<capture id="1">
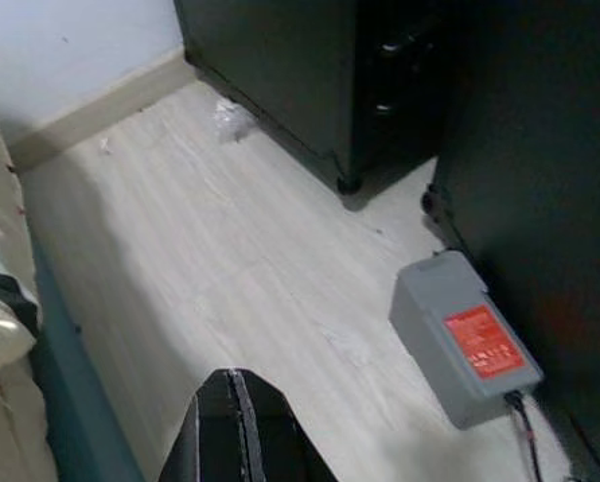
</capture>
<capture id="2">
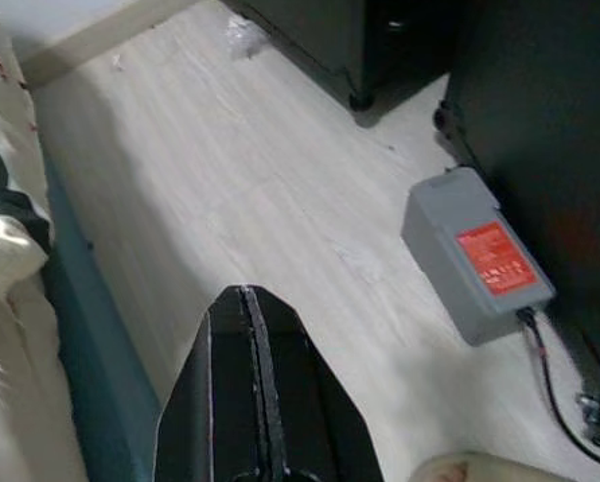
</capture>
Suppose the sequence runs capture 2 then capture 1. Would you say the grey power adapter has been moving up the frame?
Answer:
no
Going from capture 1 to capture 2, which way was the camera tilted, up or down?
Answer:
down
